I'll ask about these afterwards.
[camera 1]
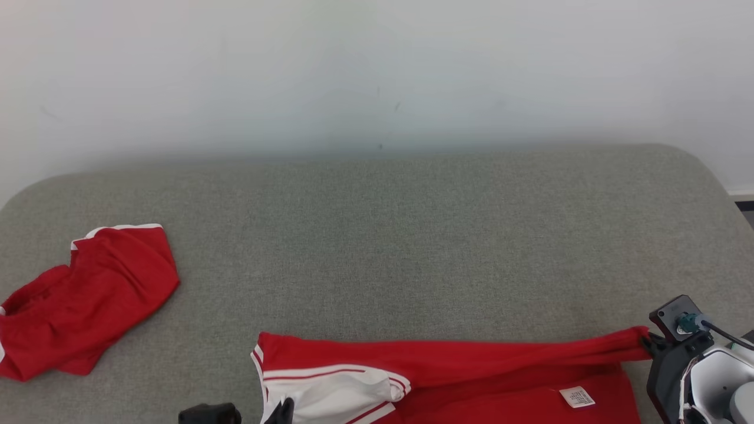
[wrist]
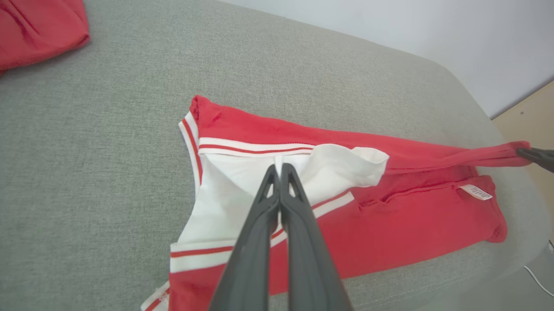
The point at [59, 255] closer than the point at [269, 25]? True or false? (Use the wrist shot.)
True
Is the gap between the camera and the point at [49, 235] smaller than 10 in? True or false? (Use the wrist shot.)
True
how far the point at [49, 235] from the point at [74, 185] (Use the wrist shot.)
1.5 in
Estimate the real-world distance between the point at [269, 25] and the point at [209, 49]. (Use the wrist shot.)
5.6 in
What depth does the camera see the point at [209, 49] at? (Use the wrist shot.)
10.2 in
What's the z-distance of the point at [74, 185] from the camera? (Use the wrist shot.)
6.0 in
